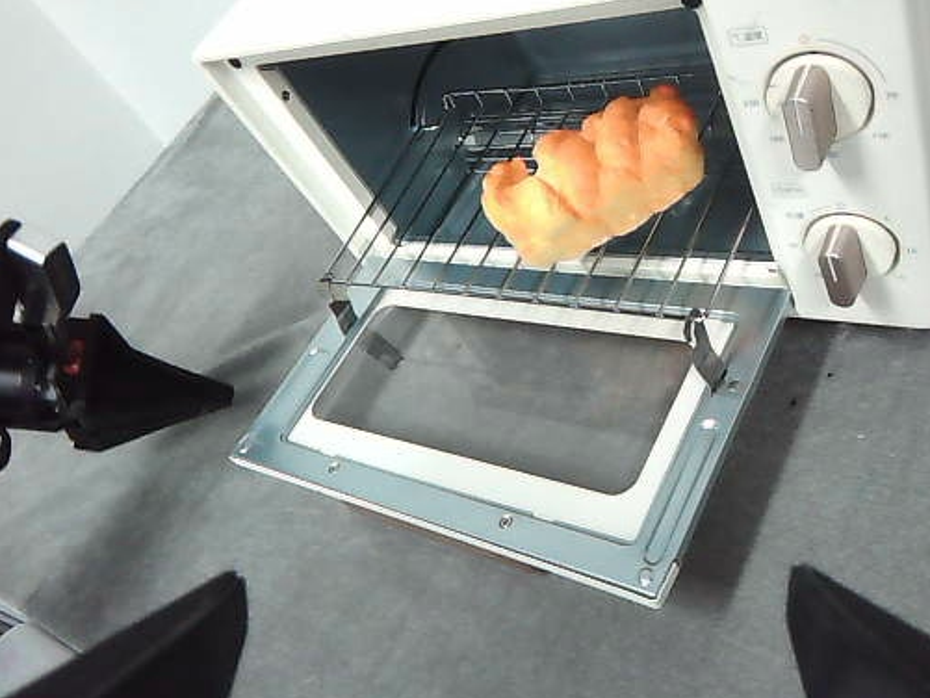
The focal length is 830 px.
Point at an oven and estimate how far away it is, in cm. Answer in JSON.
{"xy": [515, 407], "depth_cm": 48.7}
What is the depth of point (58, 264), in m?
0.473
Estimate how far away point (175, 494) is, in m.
0.571
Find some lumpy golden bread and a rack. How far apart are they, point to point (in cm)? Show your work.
Lumpy golden bread: at (609, 173), depth ≈ 38.2 cm
Rack: at (424, 238), depth ≈ 54.5 cm
Offset across the image ≈ 10.3 cm
Depth offset = 54.5 − 38.2 = 16.3 cm
Total distance = √(offset across the image² + depth offset²) = √(10.3² + 16.3²) = 19.3 cm
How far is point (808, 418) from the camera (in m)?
0.398
